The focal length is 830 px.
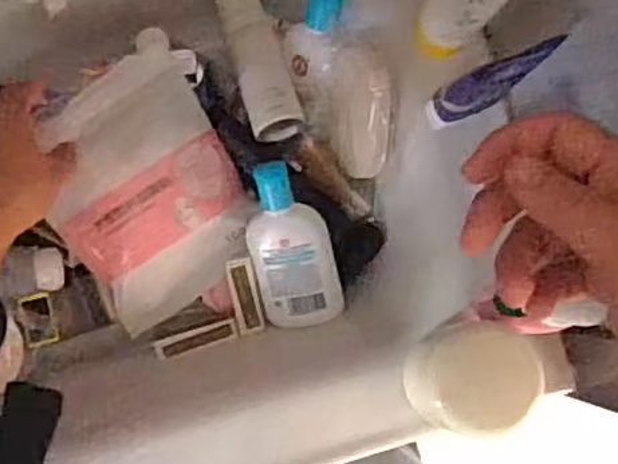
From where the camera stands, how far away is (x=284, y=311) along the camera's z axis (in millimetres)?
634

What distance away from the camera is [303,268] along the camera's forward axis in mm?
617

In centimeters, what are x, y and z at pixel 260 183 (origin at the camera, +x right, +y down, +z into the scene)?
(-3.5, -3.6, 60.5)

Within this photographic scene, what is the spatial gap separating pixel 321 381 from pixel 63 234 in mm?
222

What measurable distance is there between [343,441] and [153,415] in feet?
0.490

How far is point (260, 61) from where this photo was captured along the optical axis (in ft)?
2.109

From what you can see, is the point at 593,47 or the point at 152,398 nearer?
the point at 593,47

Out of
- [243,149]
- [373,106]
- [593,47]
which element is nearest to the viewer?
[593,47]

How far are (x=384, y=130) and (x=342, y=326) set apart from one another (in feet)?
0.498

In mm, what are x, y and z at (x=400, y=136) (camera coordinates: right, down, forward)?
(68, -71, 616)

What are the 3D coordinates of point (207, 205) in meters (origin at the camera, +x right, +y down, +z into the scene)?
(-0.076, -0.019, 0.619)

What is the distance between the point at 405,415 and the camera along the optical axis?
0.582m

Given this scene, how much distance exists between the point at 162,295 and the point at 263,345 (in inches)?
3.39

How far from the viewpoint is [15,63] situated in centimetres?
66.0

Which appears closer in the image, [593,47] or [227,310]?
[593,47]

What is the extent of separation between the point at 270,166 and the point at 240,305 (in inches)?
4.38

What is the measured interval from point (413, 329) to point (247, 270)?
0.133 metres

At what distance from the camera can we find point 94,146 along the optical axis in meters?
0.619

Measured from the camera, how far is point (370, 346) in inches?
24.01

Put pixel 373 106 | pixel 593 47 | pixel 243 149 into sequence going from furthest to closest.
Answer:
pixel 243 149, pixel 373 106, pixel 593 47

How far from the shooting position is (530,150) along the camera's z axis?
0.322 meters

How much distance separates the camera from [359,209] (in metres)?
0.646
